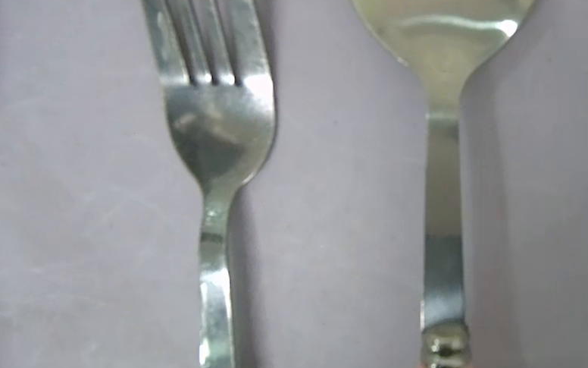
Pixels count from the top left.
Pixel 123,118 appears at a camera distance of 11.8cm.
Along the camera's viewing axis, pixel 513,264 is 9.4cm out.
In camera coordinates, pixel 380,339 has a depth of 11.0cm.
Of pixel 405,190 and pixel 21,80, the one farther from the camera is pixel 21,80.
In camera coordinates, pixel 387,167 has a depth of 9.9cm.
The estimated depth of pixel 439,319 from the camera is 8.9cm.
